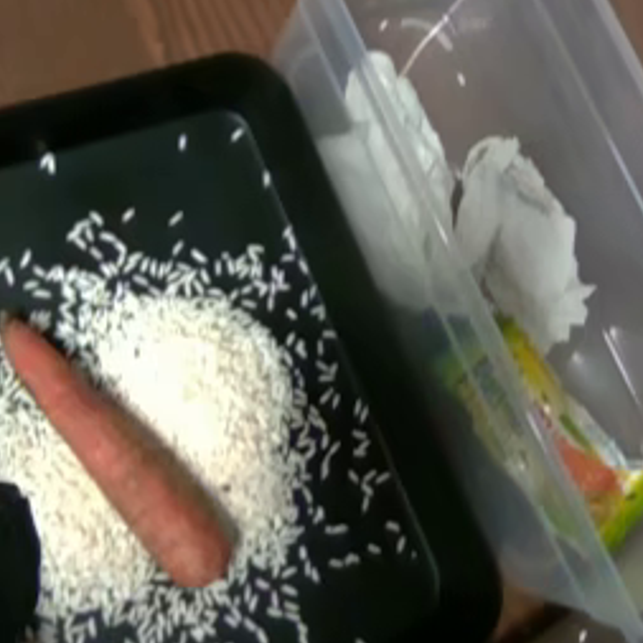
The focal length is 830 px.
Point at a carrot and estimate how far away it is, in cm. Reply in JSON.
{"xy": [158, 499], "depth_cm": 31.3}
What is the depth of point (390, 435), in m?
0.377
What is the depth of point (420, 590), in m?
0.369
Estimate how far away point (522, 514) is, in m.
0.346
